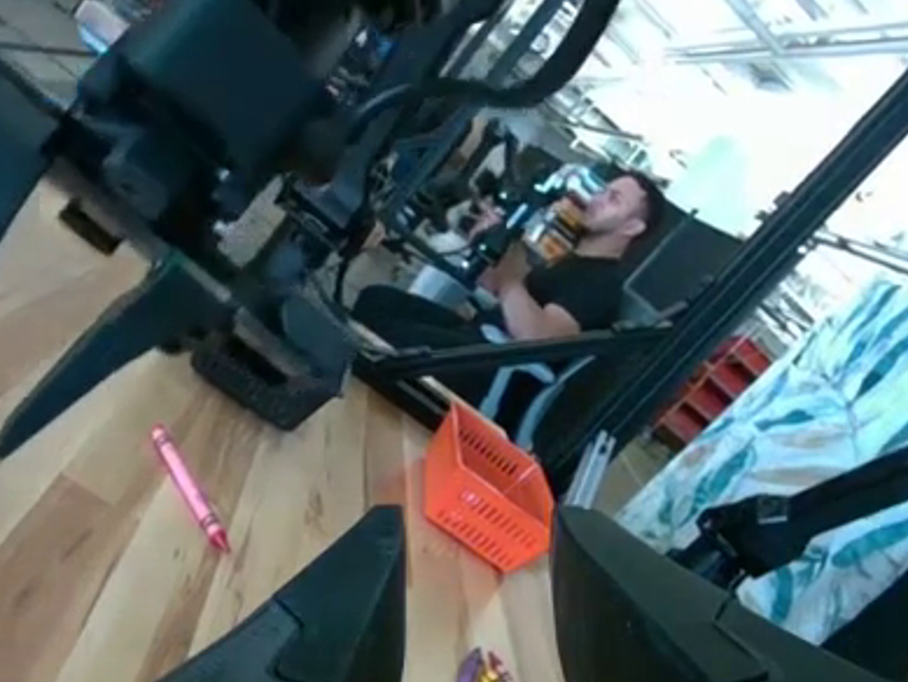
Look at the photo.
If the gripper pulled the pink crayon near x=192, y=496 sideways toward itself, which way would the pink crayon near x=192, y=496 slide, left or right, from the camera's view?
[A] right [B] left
A
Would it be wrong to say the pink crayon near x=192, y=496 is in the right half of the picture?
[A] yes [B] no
A
